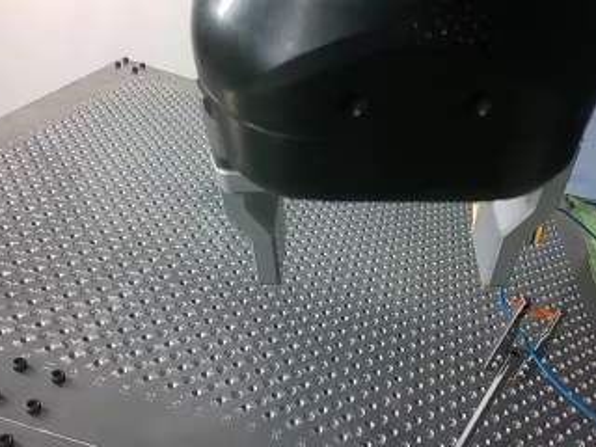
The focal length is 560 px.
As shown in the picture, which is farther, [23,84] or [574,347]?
[23,84]

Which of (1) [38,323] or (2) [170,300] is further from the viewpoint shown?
(2) [170,300]

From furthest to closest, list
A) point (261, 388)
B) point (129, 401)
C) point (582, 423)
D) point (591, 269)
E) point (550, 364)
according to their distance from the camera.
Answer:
point (591, 269) → point (550, 364) → point (582, 423) → point (261, 388) → point (129, 401)

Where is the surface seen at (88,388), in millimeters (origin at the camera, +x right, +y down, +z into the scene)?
(-155, 123, 432)

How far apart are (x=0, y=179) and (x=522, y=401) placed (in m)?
0.580

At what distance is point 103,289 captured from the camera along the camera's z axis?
0.525 metres

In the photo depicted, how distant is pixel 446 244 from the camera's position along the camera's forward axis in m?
0.729

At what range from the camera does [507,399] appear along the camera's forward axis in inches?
20.09

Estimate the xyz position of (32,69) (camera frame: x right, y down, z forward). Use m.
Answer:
(-0.710, -0.412, 1.602)

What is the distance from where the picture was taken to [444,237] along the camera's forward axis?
74.3 centimetres

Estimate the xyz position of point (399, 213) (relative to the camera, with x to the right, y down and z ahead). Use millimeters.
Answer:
(140, -14, 773)

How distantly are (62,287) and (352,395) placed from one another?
27.2cm

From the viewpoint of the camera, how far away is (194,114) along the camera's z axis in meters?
0.897

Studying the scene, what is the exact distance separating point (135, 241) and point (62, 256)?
0.071 m

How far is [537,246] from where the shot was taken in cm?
78.0

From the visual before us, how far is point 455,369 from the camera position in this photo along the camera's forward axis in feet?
1.742

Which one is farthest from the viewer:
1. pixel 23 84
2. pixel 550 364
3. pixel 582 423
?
pixel 23 84

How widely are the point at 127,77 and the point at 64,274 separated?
0.519 metres

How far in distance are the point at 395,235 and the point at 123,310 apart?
1.160 feet

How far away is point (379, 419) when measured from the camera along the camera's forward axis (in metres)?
0.464

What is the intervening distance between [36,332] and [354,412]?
26.4cm

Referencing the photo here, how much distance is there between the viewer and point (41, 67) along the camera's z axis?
1594 millimetres
